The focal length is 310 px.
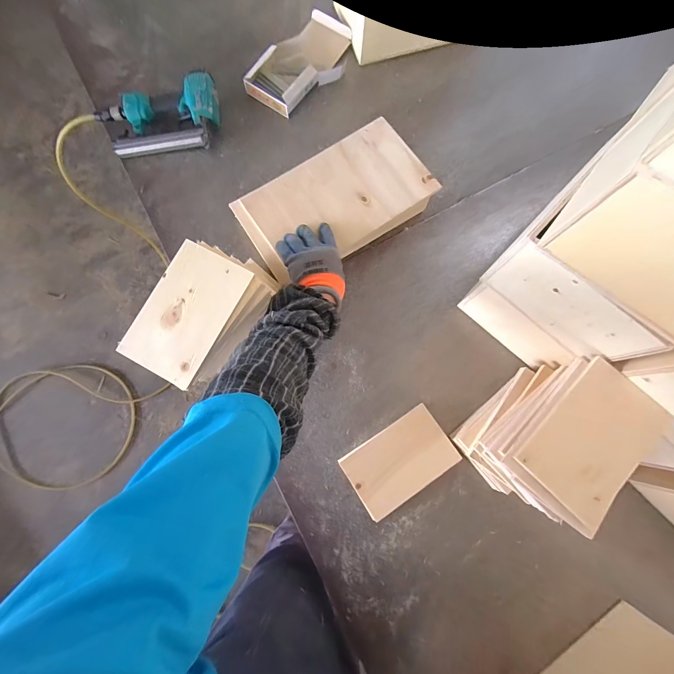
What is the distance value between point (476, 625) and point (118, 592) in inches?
23.31

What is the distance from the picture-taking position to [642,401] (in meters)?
0.40

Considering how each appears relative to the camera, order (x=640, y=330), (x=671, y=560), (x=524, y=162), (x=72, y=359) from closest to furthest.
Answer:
(x=640, y=330) < (x=671, y=560) < (x=524, y=162) < (x=72, y=359)

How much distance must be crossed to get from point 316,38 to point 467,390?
2.894ft

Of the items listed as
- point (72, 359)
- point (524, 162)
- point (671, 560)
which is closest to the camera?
point (671, 560)

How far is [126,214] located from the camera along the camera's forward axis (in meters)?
1.46

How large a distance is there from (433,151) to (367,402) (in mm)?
578

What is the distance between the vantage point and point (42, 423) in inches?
50.61

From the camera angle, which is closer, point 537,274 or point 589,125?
point 537,274

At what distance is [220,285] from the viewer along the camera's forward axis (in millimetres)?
431

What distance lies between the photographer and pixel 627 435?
382mm

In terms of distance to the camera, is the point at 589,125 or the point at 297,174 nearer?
the point at 297,174

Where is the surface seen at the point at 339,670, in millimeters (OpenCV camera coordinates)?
(3, 557, 503)

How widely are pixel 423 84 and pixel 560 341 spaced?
2.271 feet

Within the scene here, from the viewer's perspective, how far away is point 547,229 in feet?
1.25

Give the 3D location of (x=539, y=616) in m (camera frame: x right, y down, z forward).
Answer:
(0.330, 0.457, 0.497)

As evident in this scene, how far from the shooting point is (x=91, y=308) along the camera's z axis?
4.820 ft

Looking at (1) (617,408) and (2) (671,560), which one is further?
(2) (671,560)

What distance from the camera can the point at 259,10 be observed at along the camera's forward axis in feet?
2.63

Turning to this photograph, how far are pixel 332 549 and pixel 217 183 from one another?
768 mm

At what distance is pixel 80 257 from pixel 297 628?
1719 mm

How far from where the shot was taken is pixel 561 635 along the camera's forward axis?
0.49 metres

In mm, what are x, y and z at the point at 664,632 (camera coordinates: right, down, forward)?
(459, 416, 429)
